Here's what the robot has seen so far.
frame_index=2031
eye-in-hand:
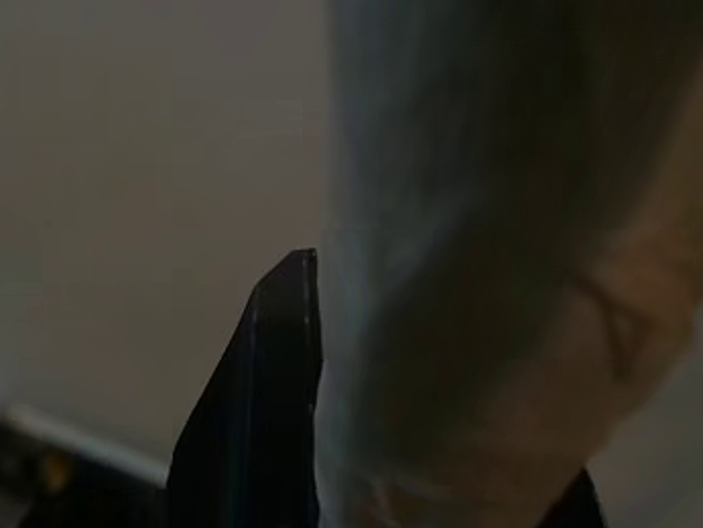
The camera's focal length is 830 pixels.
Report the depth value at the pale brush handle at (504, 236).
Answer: 56 mm
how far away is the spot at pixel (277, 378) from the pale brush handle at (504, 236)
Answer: 31 mm
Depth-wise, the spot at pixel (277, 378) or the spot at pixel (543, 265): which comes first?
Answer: The spot at pixel (543, 265)
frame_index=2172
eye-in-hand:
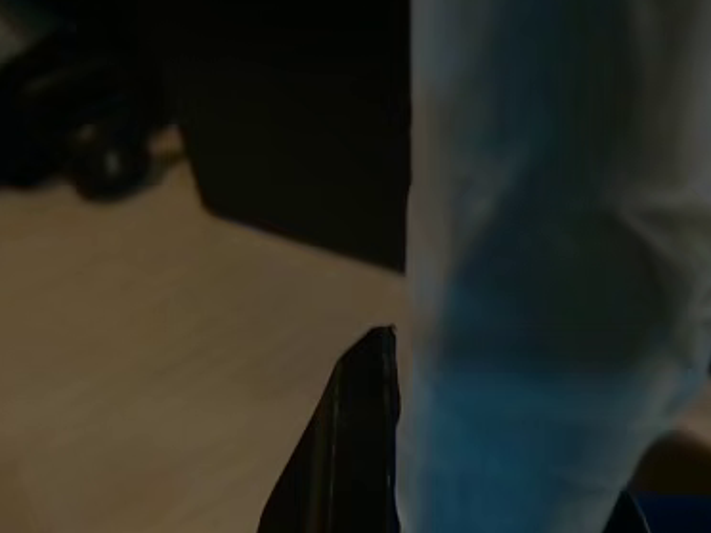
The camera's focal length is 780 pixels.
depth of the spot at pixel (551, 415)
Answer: 56 mm
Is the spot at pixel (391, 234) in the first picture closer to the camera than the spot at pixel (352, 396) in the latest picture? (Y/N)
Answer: Y
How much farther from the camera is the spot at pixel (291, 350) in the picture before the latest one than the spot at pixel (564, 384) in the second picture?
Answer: 27 mm
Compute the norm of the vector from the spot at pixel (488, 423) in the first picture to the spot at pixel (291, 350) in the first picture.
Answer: 24 mm
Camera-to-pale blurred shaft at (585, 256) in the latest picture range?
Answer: 52 mm
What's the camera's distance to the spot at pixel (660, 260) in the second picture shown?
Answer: 51 mm
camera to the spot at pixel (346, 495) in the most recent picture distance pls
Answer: 70 mm
